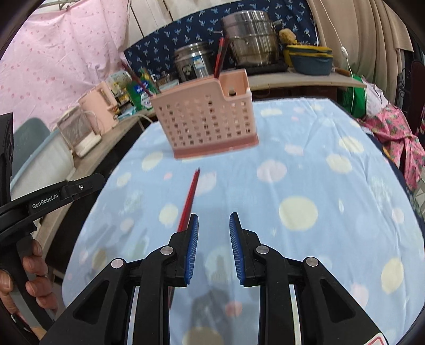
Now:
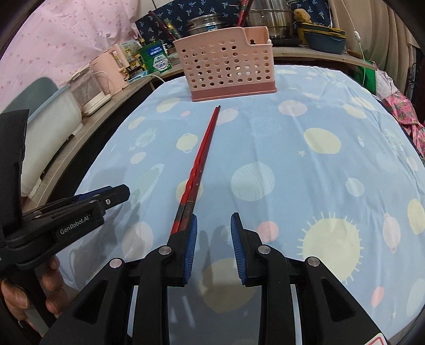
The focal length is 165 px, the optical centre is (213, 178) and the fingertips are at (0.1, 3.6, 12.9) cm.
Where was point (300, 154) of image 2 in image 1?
[272, 234]
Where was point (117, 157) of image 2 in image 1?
[109, 219]
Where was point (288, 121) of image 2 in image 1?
[264, 190]
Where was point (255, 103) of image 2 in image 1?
[234, 167]
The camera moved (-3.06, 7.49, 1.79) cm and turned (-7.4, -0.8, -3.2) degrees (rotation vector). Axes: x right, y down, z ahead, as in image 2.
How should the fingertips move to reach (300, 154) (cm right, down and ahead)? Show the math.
In image 1: (272, 234)
Lens distortion: too large to triangulate
Depth by eye ≈ 17.1 cm
Right of the camera ≈ 10.1 cm
Down from the camera ≈ -2.8 cm
Offset = (right, down, depth) - fingertips = (10.1, -2.8, 17.1) - (0.1, 3.6, 12.9) = (10.0, -6.4, 4.2) cm
Between the fingers? no
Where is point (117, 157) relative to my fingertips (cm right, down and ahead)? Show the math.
In image 1: (109, 219)
Lens distortion: too large to triangulate
Depth by eye ≈ 27.3 cm
Right of the camera ≈ -18.3 cm
Down from the camera ≈ -3.9 cm
Offset = (right, down, depth) - fingertips = (-18.3, -3.9, 27.3) - (0.1, 3.6, 12.9) = (-18.4, -7.5, 14.4) cm
Between the fingers? no
